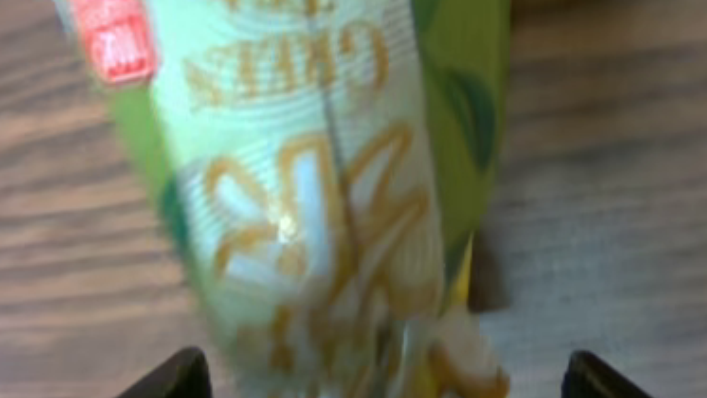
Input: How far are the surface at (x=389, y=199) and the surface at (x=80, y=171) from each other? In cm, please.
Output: 8.7 cm.
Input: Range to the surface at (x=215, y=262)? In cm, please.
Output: 7.0 cm.
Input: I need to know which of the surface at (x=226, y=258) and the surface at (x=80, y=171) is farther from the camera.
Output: The surface at (x=80, y=171).
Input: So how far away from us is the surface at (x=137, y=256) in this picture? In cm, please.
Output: 13.9 cm.
